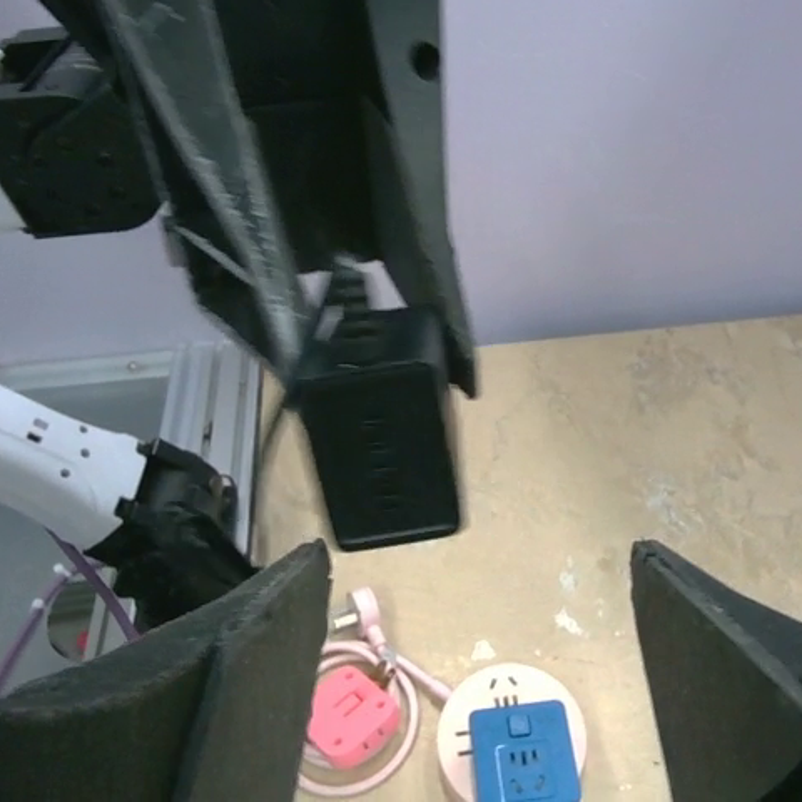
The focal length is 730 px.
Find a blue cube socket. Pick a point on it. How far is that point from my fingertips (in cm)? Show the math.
Where the fingertips would meet: pixel (482, 540), depth: about 14.8 cm
Blue cube socket: pixel (523, 759), depth: about 42.0 cm
Forward = object depth - fingertip depth = 42.0 - 14.8 = 27.2 cm
Right of the fingertips: about 2.1 cm
Down from the fingertips: about 17.6 cm
Total distance = sqrt(forward^2 + right^2 + down^2) = sqrt(27.2^2 + 2.1^2 + 17.6^2) = 32.5 cm
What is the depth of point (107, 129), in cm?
25.4
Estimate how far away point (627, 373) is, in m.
0.756
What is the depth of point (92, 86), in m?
0.253
